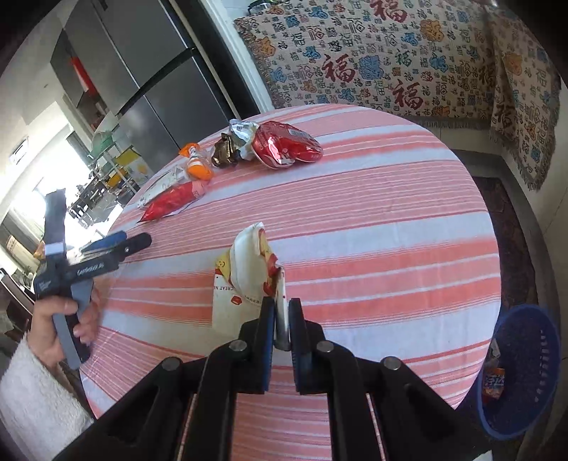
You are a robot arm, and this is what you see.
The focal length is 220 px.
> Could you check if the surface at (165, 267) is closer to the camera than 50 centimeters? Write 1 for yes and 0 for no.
1
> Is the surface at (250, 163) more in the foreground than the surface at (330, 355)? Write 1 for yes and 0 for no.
0
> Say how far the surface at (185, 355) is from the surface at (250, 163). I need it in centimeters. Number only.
26.7
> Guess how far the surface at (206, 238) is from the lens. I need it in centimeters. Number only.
23.5
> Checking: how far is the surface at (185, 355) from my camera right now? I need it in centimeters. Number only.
15.5
